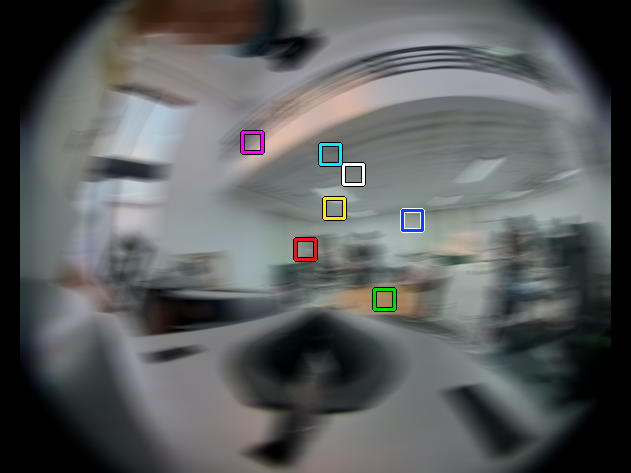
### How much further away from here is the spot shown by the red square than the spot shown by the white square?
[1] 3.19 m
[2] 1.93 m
2

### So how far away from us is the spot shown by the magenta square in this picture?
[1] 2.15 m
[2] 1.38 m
1

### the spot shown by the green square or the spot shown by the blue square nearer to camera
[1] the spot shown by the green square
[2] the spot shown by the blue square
1

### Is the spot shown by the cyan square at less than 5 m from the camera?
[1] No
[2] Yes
2

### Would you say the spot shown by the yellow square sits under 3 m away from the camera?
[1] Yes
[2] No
2

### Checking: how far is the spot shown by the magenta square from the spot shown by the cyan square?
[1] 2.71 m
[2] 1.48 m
2

